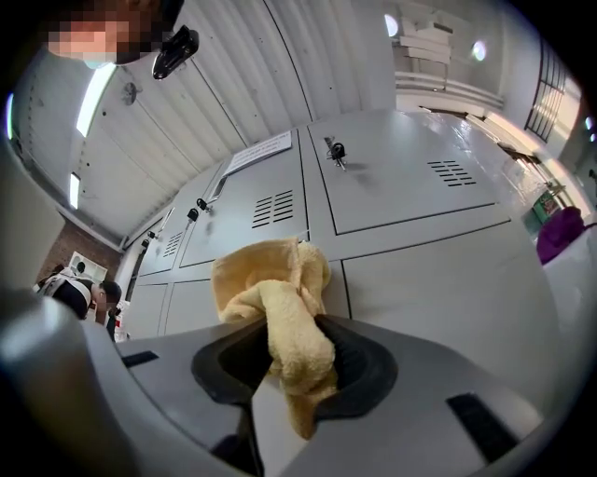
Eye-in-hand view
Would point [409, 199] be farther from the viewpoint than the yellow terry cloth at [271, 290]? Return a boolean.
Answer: true
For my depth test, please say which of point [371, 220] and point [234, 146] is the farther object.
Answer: point [234, 146]
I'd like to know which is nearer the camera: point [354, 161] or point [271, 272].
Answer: point [271, 272]
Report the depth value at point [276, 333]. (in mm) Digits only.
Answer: 75
